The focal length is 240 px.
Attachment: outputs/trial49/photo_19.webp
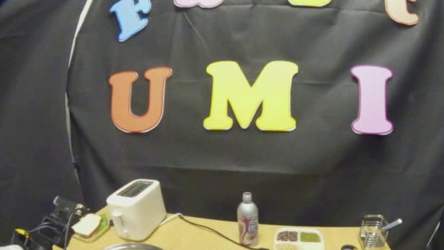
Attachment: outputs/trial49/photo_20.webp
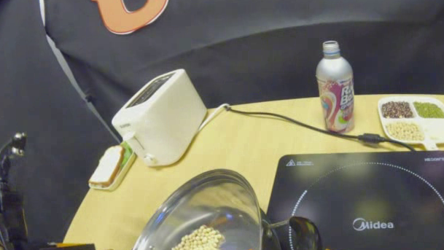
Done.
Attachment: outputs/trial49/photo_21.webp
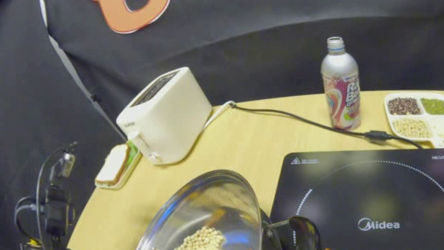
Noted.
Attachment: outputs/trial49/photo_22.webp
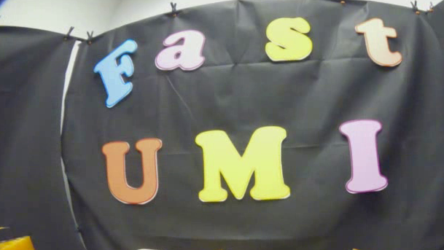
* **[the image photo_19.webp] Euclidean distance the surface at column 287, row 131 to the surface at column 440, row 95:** 66.9 cm
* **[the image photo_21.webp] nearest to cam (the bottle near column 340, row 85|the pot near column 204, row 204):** The pot
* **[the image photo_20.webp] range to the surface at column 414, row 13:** 38.3 cm
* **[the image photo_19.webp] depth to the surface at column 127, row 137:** 104.0 cm
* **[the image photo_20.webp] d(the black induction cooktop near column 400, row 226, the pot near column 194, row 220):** 25.3 cm
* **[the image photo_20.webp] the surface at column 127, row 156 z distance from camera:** 64.2 cm
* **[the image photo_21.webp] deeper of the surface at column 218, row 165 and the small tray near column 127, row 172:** The small tray near column 127, row 172
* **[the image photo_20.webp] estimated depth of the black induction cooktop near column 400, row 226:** 17.7 cm
